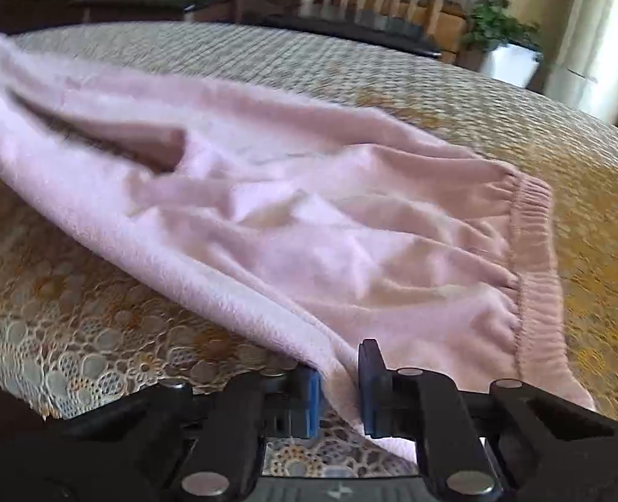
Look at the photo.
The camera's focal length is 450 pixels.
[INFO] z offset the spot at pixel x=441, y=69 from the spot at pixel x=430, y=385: 54 centimeters
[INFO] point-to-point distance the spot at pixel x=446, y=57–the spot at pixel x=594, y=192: 135 centimeters
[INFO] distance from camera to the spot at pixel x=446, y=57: 152 centimeters
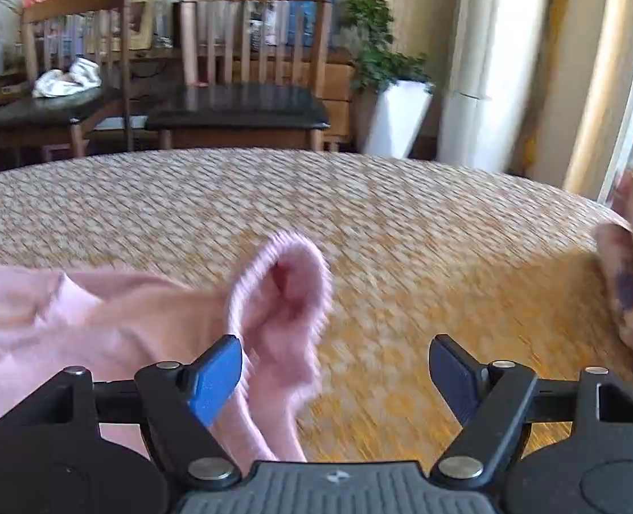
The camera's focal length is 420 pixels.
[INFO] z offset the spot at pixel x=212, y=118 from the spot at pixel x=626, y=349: 59 centimeters
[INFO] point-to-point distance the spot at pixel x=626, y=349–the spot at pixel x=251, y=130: 82 centimeters
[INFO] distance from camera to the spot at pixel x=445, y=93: 159 centimeters
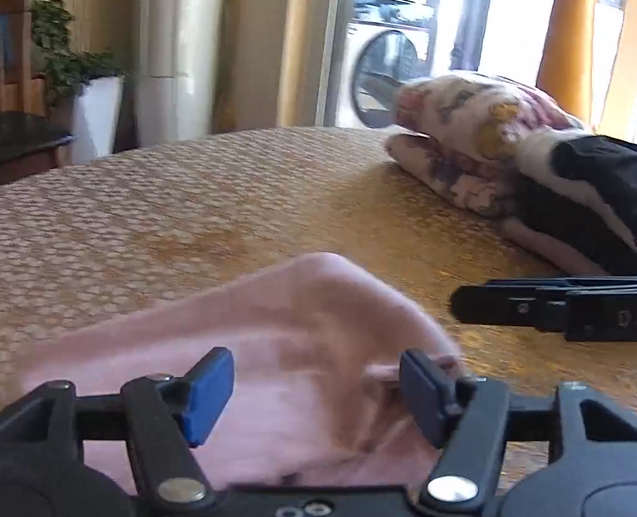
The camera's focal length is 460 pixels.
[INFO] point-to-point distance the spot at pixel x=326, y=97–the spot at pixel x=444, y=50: 114 centimeters
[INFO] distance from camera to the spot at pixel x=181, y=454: 7 centimeters
